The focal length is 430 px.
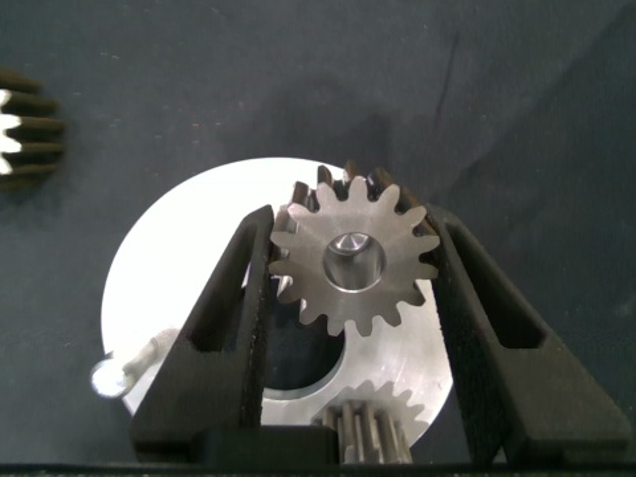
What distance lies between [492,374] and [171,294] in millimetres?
122

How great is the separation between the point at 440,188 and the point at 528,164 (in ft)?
0.103

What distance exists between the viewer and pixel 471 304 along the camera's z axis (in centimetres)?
8.6

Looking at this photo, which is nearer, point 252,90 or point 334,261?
point 334,261

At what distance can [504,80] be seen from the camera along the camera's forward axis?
0.487ft

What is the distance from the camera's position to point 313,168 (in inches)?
5.91

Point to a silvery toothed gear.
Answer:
(351,256)

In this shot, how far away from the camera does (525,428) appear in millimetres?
64

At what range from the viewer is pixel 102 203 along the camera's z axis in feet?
0.530

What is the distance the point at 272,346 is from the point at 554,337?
0.375 feet

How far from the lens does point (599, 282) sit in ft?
0.534

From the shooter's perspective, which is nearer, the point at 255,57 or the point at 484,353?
the point at 484,353

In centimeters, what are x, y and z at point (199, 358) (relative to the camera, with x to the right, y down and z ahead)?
(-2.1, 2.1, 7.4)

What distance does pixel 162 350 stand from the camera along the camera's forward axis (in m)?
0.165

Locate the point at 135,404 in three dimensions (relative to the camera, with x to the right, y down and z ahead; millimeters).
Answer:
(-75, 68, 173)

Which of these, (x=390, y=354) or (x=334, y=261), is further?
(x=390, y=354)

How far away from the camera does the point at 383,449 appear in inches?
6.02

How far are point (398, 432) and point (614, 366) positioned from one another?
0.088m
